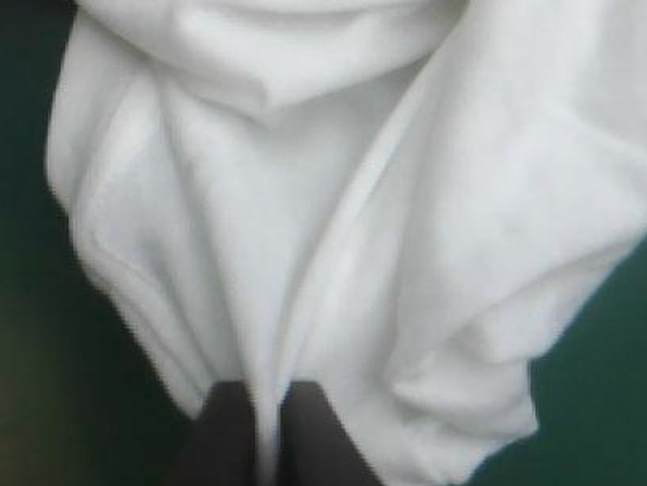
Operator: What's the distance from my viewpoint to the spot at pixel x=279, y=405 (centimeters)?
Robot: About 10.8 centimetres
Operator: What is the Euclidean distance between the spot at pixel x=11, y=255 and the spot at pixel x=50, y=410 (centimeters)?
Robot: About 3.7 centimetres
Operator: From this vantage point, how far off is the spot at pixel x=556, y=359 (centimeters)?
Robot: About 19.1 centimetres
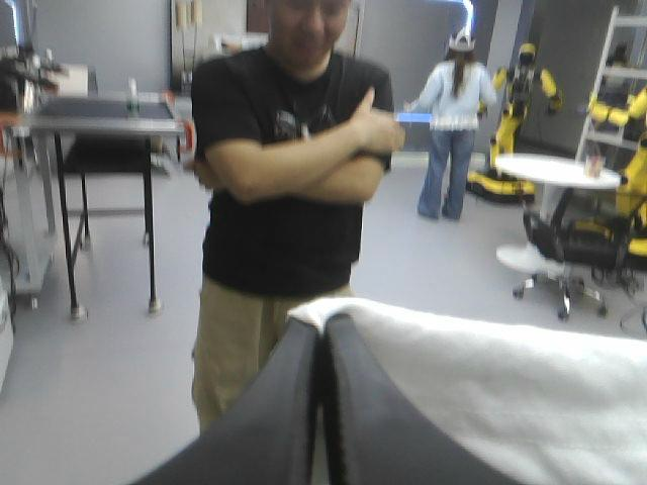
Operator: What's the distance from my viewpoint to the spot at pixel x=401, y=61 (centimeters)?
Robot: About 509.6 centimetres
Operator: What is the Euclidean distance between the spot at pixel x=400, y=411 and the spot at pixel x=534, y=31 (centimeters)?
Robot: About 538.8 centimetres
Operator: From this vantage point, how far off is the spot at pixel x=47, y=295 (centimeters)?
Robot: About 254.2 centimetres
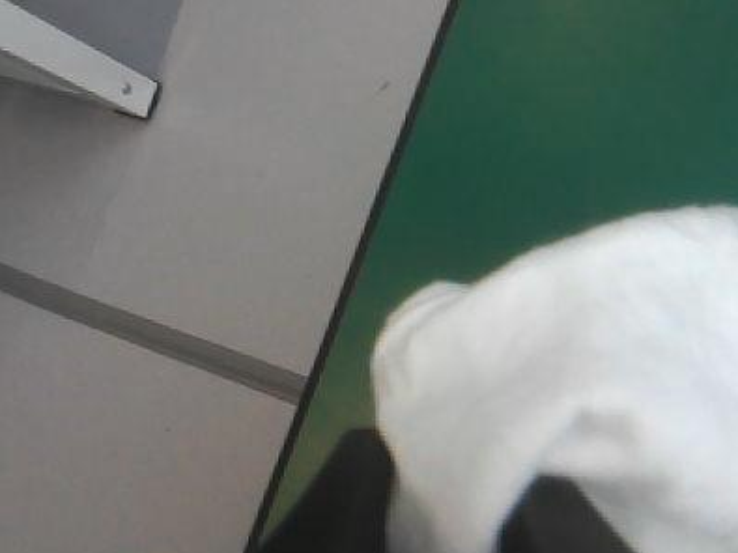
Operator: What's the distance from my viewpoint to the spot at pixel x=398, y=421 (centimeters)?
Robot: About 10.9 centimetres
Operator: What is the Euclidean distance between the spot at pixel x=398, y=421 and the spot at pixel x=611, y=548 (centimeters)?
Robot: About 3.1 centimetres
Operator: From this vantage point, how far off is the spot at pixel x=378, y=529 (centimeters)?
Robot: About 9.7 centimetres
